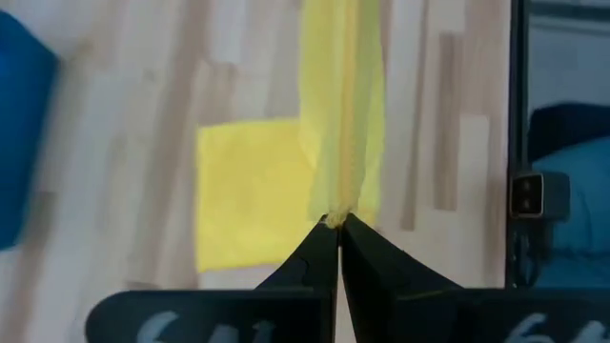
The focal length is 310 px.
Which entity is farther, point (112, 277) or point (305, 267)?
point (112, 277)

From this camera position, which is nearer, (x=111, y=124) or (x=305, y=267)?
(x=305, y=267)

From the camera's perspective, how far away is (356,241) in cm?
8.2

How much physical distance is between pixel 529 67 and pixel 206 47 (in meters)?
0.404

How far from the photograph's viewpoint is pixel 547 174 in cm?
29.7

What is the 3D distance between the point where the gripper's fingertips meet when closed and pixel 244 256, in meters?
0.249

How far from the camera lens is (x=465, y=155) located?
344 millimetres

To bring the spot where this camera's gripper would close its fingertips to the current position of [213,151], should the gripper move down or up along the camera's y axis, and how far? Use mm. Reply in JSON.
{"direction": "up", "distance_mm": 46}

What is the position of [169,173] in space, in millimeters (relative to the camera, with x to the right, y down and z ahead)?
(-157, -1, 350)

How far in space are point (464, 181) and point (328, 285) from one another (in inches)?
12.89

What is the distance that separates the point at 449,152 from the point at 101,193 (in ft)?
1.301

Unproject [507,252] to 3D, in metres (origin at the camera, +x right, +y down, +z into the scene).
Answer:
(0.215, 0.084, 0.328)

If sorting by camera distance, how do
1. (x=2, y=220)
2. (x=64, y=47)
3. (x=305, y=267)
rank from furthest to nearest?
1. (x=64, y=47)
2. (x=2, y=220)
3. (x=305, y=267)

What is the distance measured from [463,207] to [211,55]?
338 mm

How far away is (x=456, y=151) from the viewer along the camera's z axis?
0.344 m

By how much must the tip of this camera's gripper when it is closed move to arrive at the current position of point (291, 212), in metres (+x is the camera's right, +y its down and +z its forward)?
(-0.028, 0.023, 0.230)

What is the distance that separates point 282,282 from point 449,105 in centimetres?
35.0

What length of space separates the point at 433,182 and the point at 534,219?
0.107m

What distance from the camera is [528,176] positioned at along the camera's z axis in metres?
0.311

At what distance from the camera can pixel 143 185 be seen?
349 millimetres

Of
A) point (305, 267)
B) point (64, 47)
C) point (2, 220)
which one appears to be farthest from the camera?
point (64, 47)

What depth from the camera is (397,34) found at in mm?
363

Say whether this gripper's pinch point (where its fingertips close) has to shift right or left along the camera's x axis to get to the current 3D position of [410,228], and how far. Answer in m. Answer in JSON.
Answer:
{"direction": "right", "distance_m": 0.102}

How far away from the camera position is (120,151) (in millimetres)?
355

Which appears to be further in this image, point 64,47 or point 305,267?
point 64,47

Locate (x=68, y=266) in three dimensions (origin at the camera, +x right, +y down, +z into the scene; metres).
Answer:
(-0.267, 0.102, 0.340)

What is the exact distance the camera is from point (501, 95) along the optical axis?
1.151 feet
